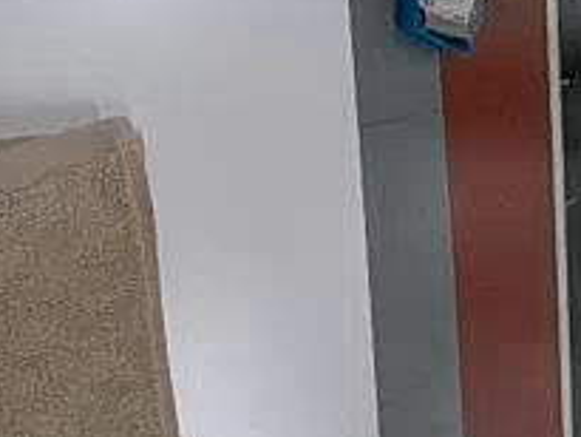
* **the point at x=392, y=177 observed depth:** 6.3 feet
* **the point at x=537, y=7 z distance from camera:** 8.7 feet
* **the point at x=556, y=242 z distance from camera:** 9.6 feet
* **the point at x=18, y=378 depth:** 0.8 feet
